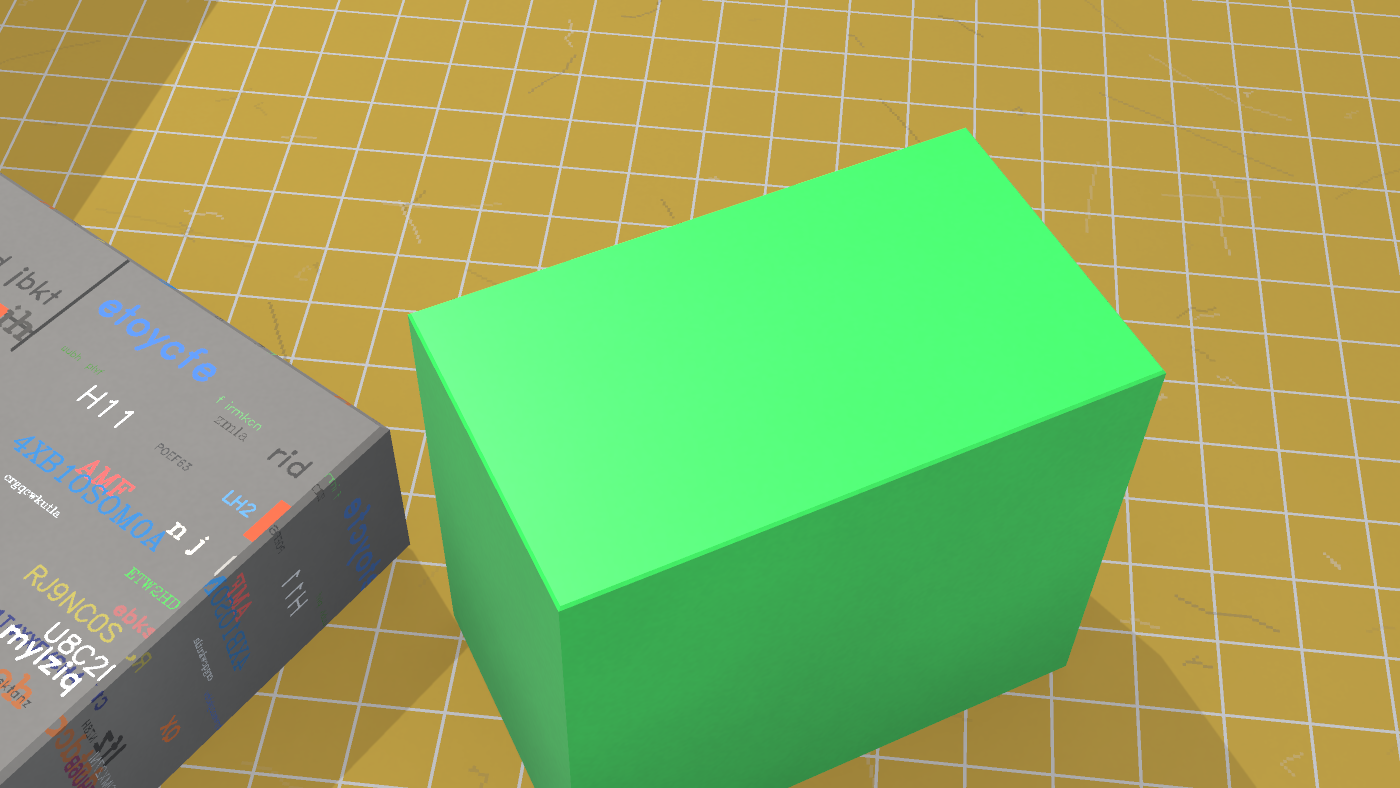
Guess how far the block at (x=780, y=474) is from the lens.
0.187 m or so.

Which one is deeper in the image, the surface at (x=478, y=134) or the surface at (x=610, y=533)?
The surface at (x=478, y=134).

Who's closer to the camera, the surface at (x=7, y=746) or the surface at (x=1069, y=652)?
That's the surface at (x=7, y=746).

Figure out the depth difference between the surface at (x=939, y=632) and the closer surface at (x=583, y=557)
Approximately 0.038 m.

